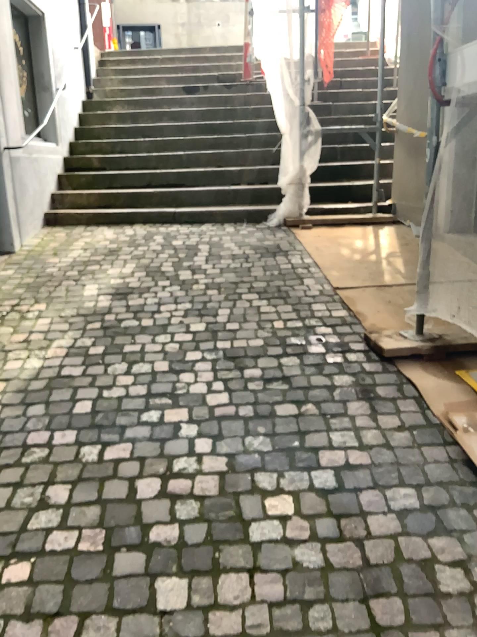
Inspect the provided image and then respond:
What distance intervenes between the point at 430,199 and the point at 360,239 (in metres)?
1.94

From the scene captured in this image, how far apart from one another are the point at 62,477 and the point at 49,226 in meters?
3.58

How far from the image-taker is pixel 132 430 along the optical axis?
2107mm

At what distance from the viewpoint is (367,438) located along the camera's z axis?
2.02 m

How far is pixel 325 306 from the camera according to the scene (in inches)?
124

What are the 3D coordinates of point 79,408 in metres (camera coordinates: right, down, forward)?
(-0.67, 0.41, 2.26)

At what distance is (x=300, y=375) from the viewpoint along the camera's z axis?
96.3 inches

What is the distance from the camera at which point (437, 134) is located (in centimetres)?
228

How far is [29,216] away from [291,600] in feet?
13.1

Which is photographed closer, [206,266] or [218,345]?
[218,345]

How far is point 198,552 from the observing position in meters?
1.57

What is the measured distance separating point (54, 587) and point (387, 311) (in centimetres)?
219

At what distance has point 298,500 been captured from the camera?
1740 mm

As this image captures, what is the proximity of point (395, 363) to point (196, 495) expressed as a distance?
3.99ft

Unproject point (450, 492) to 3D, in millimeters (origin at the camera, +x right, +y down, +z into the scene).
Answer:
(691, 589, 1745)

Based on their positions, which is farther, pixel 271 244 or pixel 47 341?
pixel 271 244

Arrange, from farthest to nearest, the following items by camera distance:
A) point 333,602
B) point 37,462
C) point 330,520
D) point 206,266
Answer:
point 206,266 → point 37,462 → point 330,520 → point 333,602

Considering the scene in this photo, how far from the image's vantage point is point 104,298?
11.0 feet

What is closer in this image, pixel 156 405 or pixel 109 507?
pixel 109 507

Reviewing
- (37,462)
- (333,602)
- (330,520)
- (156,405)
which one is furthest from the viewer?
(156,405)

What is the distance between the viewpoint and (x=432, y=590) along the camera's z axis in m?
1.43

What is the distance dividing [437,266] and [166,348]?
1351 millimetres

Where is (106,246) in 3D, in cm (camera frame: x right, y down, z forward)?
(-106, -53, 435)
